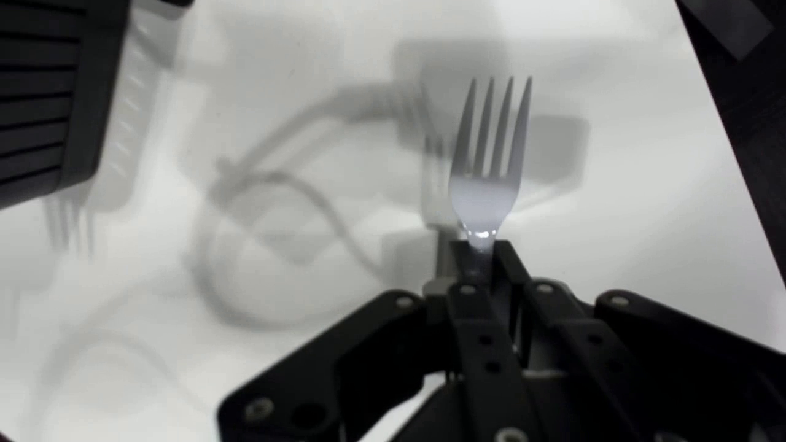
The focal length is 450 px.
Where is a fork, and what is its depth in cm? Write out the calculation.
Pixel: (484, 185)
Edges: (450, 171), (520, 181)
Apparent span = √((520 - 450)² + (181 - 171)²) = 71 px
True span ≈ 2.8 cm
Distance = focal length · true span / apparent span = 450 · 2.8 / 71 = 17.7 cm
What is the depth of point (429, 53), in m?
0.181
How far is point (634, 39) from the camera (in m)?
0.178
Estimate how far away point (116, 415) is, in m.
0.254
